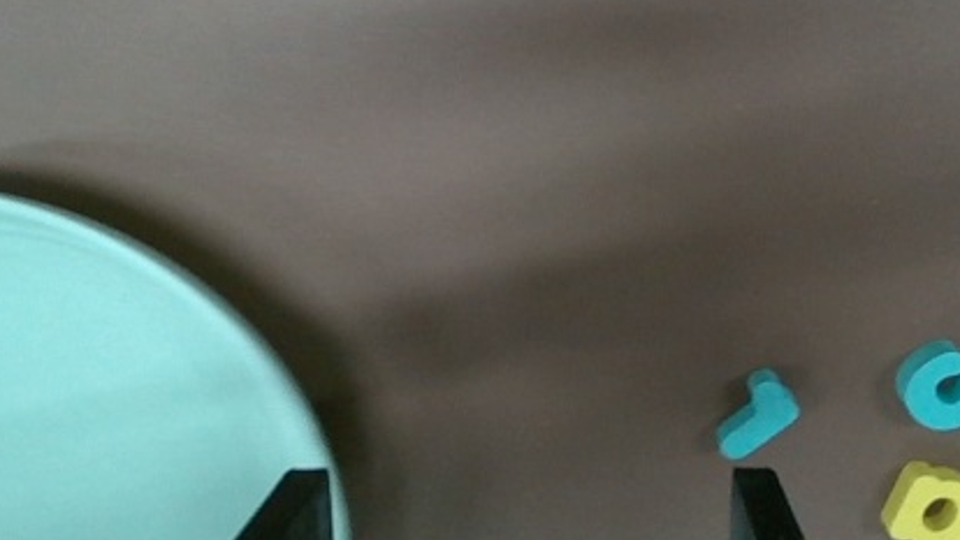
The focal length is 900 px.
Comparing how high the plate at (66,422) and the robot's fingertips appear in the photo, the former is higher.
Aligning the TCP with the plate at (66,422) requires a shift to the left.
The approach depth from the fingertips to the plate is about 8.5 cm.
